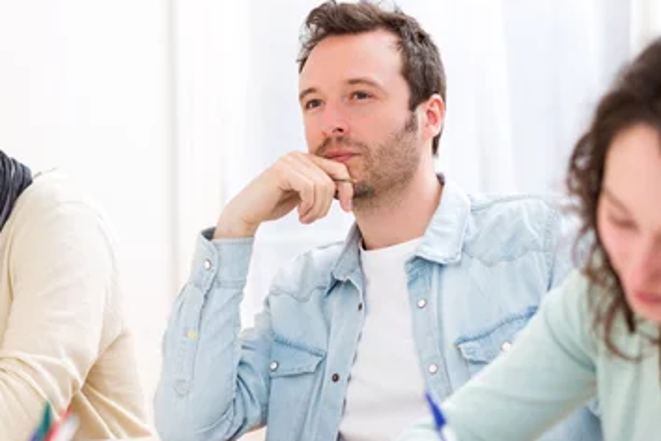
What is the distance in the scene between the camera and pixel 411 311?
2050mm

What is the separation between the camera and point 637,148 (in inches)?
42.6

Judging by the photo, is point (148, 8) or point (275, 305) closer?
point (275, 305)

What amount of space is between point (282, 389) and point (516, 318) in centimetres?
39

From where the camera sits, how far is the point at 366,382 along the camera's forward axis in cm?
206

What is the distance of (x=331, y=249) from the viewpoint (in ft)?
7.15

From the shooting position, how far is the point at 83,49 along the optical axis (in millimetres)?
3690

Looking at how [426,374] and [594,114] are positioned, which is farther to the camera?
[426,374]

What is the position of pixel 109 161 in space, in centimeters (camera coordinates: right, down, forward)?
(-62, -17, 371)

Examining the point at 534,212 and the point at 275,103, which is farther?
the point at 275,103

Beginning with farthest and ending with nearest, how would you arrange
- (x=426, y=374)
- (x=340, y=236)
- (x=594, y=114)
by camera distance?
1. (x=340, y=236)
2. (x=426, y=374)
3. (x=594, y=114)

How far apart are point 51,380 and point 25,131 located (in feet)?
5.06

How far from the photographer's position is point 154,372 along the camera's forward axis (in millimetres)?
3767

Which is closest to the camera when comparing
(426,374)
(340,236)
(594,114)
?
(594,114)

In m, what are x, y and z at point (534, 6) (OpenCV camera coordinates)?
(0.43, -0.45, 2.74)

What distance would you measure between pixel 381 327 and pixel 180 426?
0.37 meters

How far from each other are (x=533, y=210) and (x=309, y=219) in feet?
1.19

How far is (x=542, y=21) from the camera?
2727 millimetres

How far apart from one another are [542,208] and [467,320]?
0.23 meters

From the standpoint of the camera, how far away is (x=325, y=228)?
3.44 meters

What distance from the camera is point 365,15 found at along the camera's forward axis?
2.26 metres

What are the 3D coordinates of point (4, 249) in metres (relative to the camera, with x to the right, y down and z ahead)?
(-0.60, 0.05, 2.42)

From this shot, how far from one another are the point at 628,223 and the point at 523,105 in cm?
172
